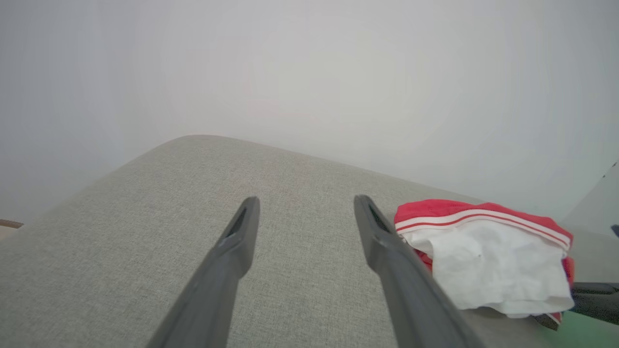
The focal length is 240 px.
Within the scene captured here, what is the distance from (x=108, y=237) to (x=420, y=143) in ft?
2.02

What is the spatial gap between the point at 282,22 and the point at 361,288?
0.53 meters

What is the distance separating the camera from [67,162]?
599 mm

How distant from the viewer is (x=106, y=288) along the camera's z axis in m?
0.20

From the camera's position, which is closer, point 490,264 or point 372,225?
point 372,225

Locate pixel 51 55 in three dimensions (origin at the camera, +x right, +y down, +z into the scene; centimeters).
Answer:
(-57.3, -24.9, 49.8)

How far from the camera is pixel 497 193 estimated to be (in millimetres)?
631

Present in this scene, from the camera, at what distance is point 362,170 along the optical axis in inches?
17.95

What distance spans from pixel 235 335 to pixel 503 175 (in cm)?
71.7

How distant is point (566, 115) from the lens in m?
0.53

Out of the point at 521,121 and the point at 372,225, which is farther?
the point at 521,121

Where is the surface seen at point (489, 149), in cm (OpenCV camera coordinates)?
(45.4, -4.3, 58.3)

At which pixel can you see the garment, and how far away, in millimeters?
[483, 252], 217 millimeters

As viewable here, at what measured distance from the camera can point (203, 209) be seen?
29.2 cm

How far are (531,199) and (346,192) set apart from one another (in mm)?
614

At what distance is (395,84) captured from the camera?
54.0cm

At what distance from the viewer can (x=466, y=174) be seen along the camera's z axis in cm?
61.8

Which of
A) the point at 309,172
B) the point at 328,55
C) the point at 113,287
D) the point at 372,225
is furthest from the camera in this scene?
the point at 328,55
